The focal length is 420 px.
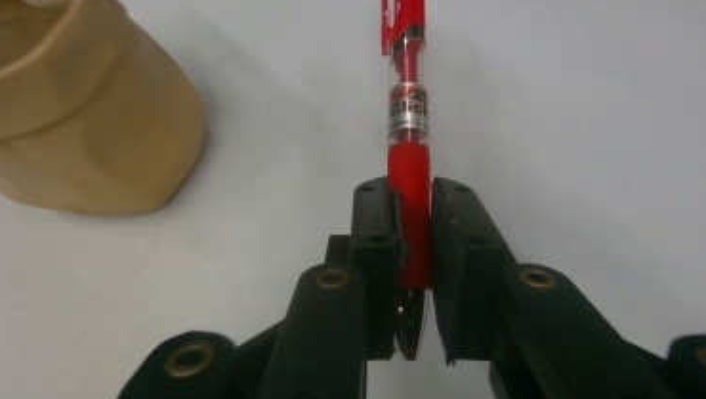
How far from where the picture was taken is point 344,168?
0.180 m

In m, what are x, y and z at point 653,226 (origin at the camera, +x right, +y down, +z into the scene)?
(0.118, 0.010, 0.157)

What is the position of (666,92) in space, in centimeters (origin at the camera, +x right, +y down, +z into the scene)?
(14.6, -5.0, 18.4)

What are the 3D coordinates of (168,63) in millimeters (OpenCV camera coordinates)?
(-71, -53, 163)

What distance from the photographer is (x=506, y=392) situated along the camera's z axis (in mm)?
68

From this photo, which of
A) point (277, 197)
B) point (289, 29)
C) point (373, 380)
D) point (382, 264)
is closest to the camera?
point (382, 264)

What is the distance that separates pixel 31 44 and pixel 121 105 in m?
0.068

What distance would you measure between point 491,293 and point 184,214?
0.141 m

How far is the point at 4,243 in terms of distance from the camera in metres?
0.177

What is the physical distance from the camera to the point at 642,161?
0.556 feet

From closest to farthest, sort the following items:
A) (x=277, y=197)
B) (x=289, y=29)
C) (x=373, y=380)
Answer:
(x=373, y=380), (x=277, y=197), (x=289, y=29)

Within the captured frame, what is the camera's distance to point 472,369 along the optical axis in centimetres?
14.0

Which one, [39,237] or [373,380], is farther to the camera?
[39,237]

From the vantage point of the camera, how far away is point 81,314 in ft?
0.528

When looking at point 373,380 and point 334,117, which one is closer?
point 373,380

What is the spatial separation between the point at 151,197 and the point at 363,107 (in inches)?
3.86

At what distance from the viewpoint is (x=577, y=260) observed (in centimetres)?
15.3

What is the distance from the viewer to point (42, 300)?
16.4cm

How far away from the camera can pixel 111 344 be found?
15.5 cm

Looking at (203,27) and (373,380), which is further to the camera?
(203,27)

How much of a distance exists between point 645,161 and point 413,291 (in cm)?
14.2

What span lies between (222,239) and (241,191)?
0.073 ft

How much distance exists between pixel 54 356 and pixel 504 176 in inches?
7.28
